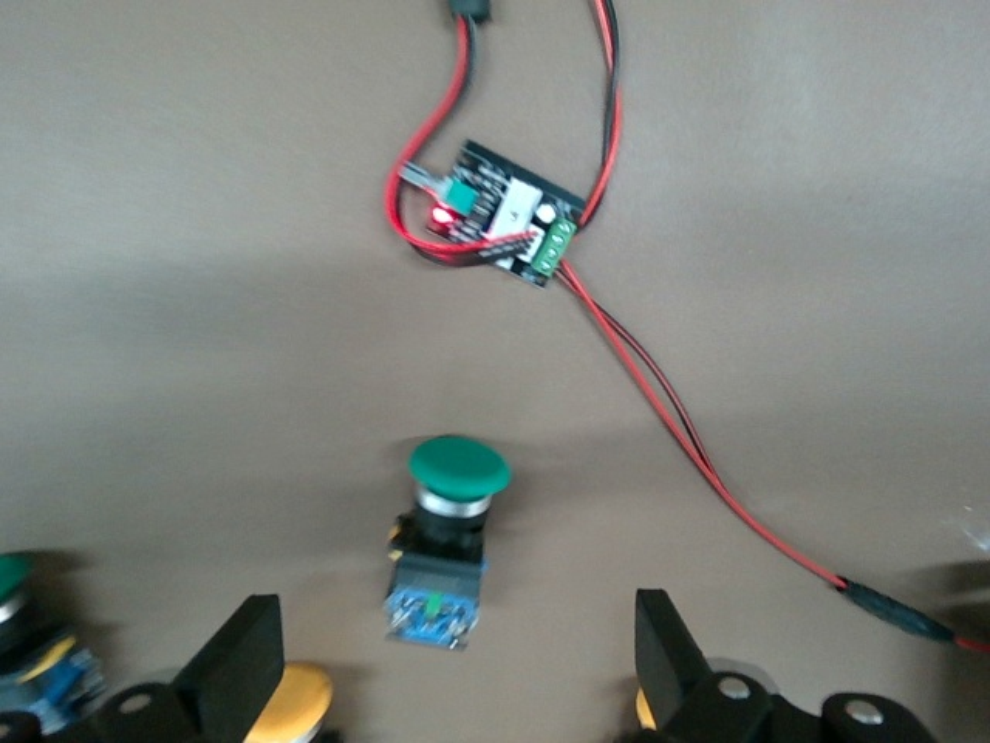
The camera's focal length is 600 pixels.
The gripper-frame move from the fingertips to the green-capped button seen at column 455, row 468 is 0.006 m left, 0.023 m up and 0.063 m forward.
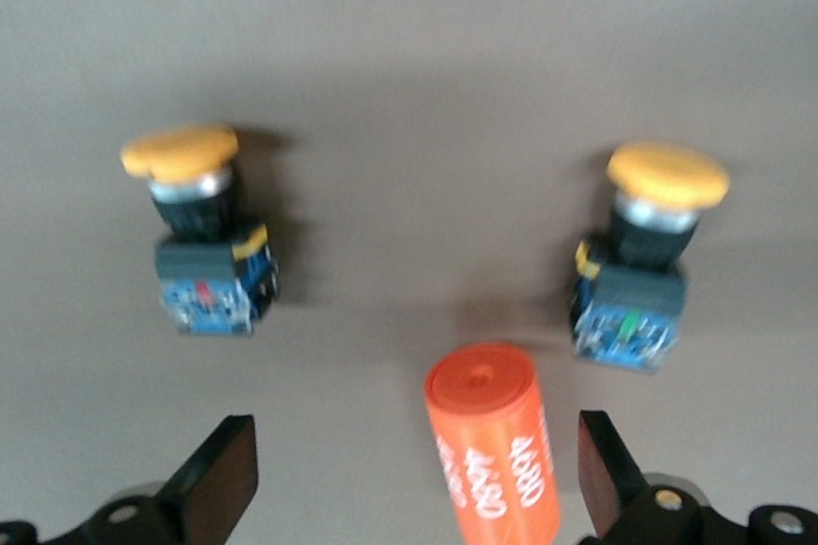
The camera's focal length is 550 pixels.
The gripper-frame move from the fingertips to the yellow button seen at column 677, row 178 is 0.082 m right, 0.074 m up and 0.017 m forward.
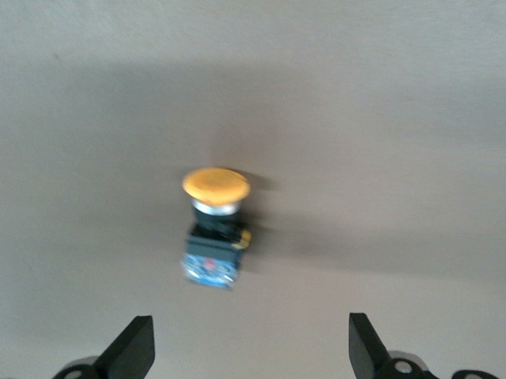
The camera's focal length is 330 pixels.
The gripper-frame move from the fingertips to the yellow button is 0.024 m left, 0.065 m up and 0.042 m forward.
